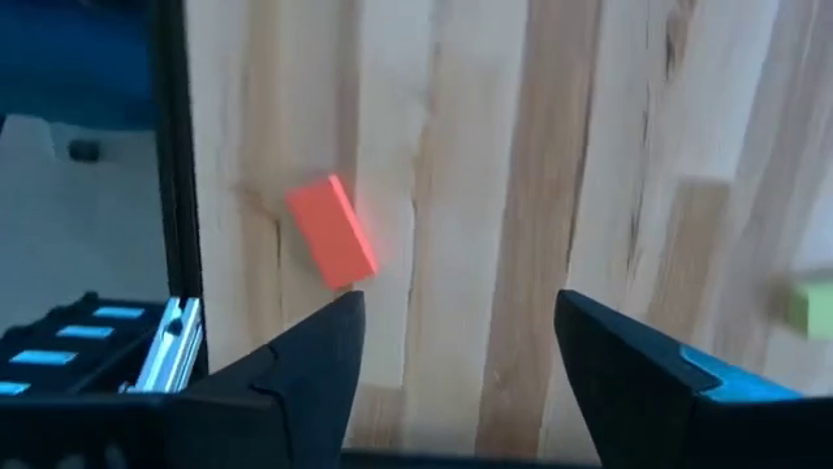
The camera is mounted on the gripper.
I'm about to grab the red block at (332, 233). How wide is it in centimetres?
3.1 centimetres
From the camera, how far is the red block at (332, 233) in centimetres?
23.9 centimetres
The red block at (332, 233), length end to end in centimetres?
6.1 centimetres
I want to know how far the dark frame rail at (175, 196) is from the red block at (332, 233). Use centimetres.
9.9 centimetres
